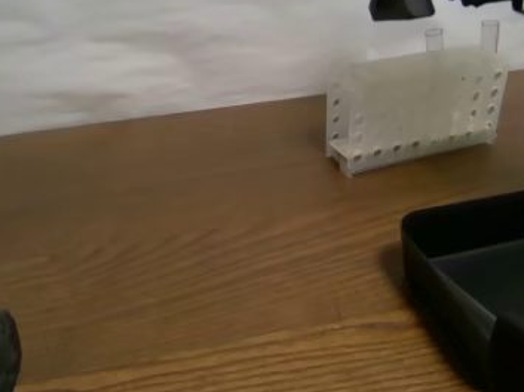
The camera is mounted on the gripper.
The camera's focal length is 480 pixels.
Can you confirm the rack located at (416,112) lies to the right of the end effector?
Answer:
Yes.
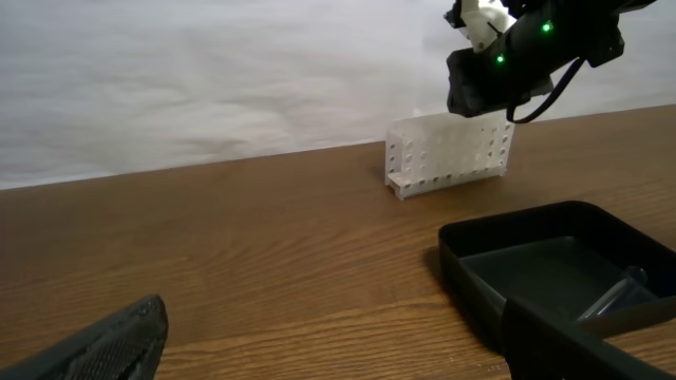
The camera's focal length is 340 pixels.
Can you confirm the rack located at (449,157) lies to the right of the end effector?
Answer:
Yes.
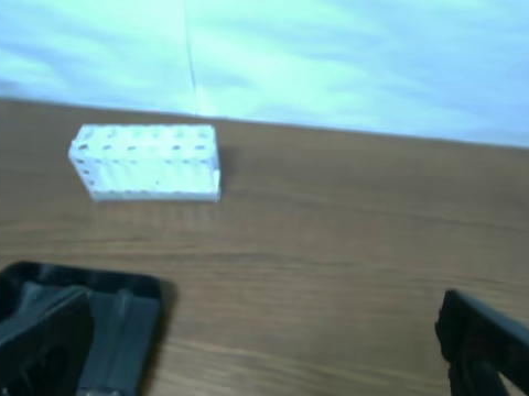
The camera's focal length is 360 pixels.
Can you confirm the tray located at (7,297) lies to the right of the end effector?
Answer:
No.
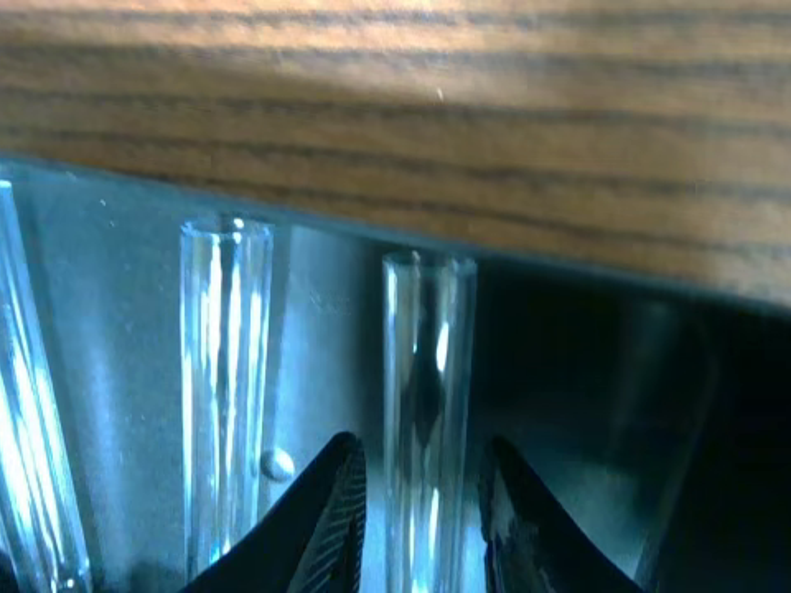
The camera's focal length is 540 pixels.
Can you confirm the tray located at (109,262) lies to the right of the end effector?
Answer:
No.
